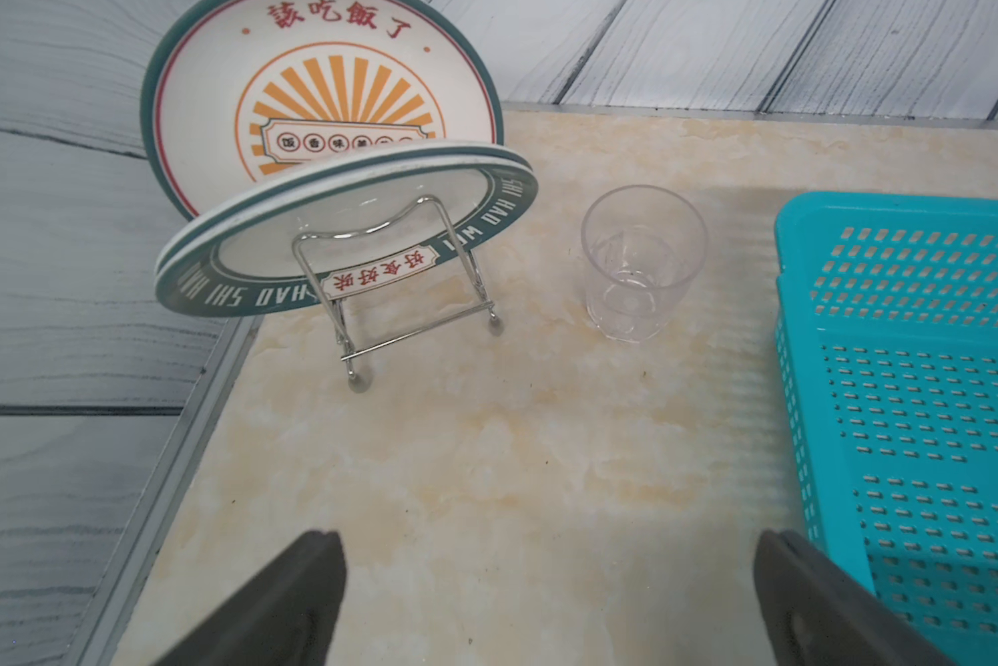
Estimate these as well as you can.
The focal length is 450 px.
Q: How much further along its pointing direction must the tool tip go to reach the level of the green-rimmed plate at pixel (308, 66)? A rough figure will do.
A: 8 in
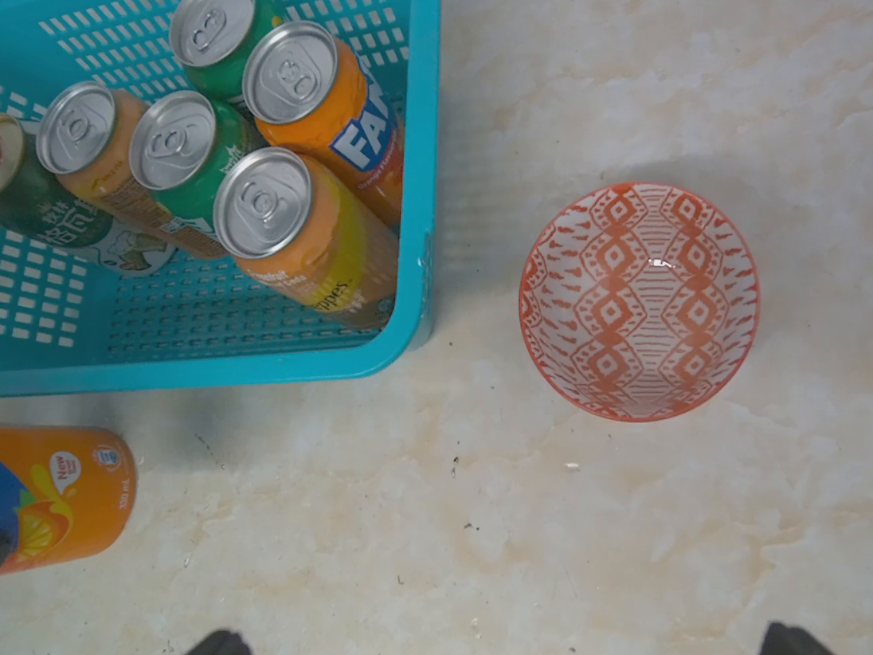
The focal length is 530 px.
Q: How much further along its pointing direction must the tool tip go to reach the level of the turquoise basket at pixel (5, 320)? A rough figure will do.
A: 10 in
